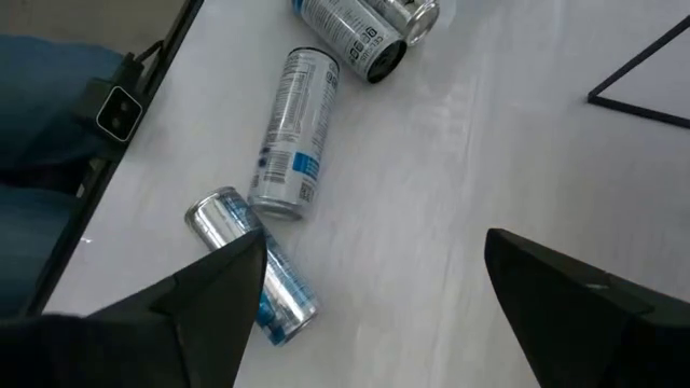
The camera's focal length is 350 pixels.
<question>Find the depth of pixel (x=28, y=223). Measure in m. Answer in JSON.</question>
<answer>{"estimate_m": 0.431}</answer>
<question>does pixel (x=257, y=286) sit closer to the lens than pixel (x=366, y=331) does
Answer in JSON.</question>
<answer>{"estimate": true}</answer>
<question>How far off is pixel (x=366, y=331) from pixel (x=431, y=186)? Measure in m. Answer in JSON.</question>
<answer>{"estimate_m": 0.152}</answer>
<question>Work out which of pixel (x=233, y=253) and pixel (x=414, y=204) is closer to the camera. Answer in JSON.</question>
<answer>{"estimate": "pixel (x=233, y=253)"}</answer>
